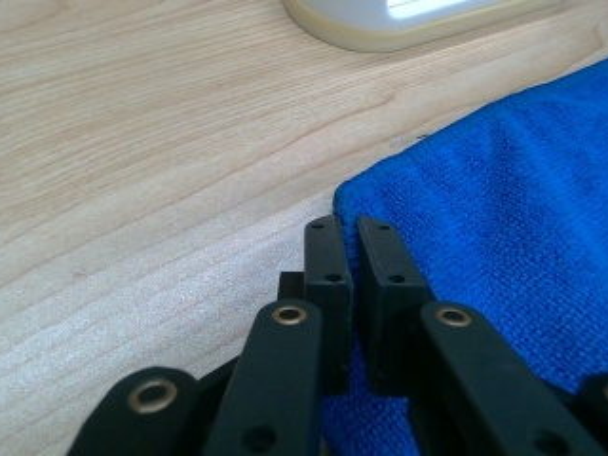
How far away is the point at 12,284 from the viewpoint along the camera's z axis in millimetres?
101

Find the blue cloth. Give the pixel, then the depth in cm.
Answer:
[569, 208], 12.4 cm

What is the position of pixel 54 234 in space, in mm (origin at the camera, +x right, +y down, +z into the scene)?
(-66, 2, 109)

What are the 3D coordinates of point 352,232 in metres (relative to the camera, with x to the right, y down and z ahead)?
(0.012, 0.001, 0.105)

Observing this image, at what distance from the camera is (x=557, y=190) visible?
5.25 inches

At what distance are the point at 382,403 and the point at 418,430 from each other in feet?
0.04

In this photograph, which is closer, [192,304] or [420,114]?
[192,304]

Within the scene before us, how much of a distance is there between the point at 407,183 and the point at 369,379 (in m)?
0.06

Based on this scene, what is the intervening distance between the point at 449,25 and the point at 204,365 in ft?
0.55

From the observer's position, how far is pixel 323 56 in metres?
0.17

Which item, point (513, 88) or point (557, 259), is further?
point (513, 88)

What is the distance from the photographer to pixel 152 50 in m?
0.15

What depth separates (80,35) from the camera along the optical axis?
0.15 metres

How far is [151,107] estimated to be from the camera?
0.14 meters

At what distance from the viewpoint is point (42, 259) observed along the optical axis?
0.346 ft

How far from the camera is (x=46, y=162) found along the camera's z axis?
0.397 feet

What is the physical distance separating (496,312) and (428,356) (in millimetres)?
39

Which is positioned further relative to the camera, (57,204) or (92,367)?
(57,204)
